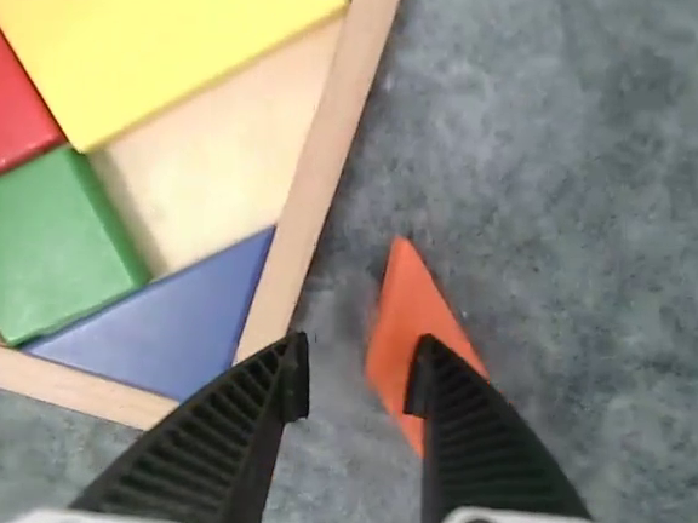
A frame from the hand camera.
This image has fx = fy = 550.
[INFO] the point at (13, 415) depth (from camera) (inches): 6
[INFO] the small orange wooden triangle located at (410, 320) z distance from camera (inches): 5
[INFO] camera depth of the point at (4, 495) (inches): 6
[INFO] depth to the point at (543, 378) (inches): 6
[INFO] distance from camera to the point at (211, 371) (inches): 5
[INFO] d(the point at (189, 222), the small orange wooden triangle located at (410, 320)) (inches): 2
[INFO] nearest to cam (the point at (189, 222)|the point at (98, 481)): point at (98, 481)
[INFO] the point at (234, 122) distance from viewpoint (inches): 5
